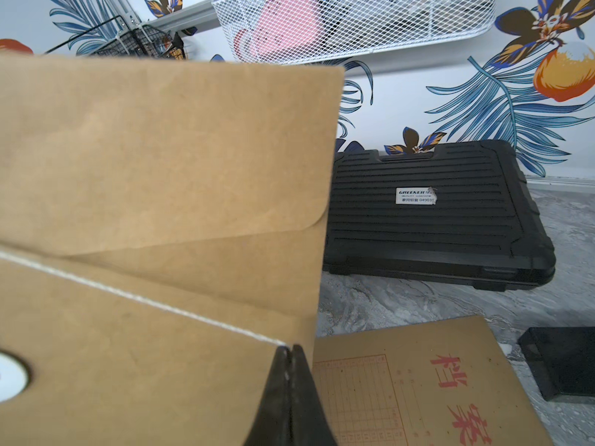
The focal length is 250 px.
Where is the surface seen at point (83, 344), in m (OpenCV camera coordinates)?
(-0.092, 0.049, 0.106)

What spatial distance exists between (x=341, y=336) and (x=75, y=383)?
38.2 centimetres

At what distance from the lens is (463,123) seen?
518 mm

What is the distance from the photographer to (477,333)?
38.5cm

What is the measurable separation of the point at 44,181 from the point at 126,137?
0.03 m

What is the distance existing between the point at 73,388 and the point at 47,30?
0.74m

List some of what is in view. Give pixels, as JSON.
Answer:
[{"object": "white string", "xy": [139, 298]}]

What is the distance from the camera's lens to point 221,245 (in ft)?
0.33

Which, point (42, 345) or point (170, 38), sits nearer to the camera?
point (42, 345)

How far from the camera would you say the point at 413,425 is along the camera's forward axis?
34.0 cm

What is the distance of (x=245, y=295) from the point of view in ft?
0.36

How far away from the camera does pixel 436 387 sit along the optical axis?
1.177 feet

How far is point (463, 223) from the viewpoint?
0.42 meters

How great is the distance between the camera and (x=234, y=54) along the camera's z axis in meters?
0.46

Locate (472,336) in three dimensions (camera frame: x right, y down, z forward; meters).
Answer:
(0.262, 0.159, 0.385)

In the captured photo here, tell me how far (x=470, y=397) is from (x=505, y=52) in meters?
0.49

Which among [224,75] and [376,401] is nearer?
[224,75]

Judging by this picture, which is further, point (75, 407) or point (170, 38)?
point (170, 38)
